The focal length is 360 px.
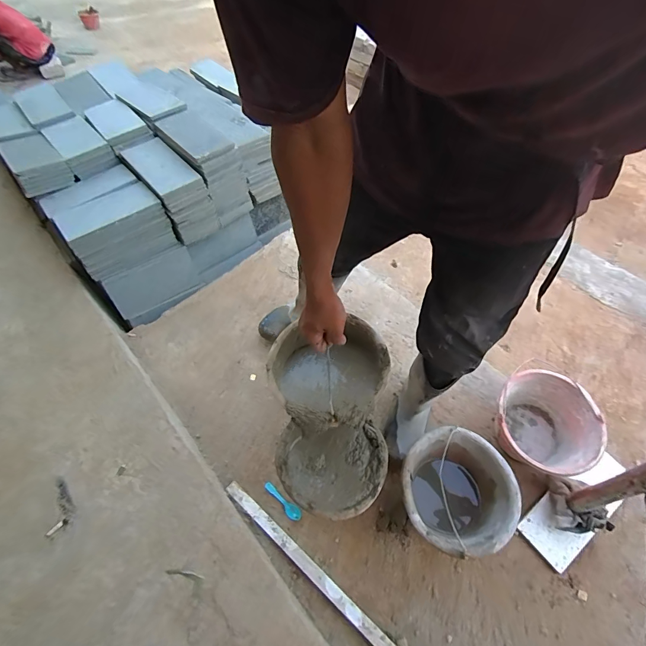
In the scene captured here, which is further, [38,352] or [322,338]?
[38,352]

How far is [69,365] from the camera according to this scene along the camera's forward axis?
3.516 feet

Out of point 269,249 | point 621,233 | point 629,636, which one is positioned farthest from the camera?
point 621,233

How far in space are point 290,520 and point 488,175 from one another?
2.864 ft

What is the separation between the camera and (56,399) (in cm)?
101.0

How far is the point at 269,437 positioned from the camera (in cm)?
103.5

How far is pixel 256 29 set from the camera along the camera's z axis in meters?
0.28

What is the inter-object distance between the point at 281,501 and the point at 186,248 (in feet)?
3.06

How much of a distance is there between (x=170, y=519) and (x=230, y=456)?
209mm

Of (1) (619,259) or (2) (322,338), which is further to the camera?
(1) (619,259)

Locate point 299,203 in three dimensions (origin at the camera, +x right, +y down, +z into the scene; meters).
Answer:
(-0.030, -0.151, 0.462)

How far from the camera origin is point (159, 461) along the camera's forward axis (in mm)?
898

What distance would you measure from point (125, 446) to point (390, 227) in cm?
84.3

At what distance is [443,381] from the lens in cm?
77.0

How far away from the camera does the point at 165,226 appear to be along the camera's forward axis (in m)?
1.28

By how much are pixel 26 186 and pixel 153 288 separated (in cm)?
47.2

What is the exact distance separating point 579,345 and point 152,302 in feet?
4.98

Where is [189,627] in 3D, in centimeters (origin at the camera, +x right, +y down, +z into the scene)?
(-27.2, 62.2, 74.4)

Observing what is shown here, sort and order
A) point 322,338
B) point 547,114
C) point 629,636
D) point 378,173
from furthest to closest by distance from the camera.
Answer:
point 629,636 → point 322,338 → point 378,173 → point 547,114

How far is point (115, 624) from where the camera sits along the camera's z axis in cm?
74.3

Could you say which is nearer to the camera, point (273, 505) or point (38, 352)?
point (273, 505)

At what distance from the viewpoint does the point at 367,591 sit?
2.757 feet

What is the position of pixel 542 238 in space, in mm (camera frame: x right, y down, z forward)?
(290, -112, 482)
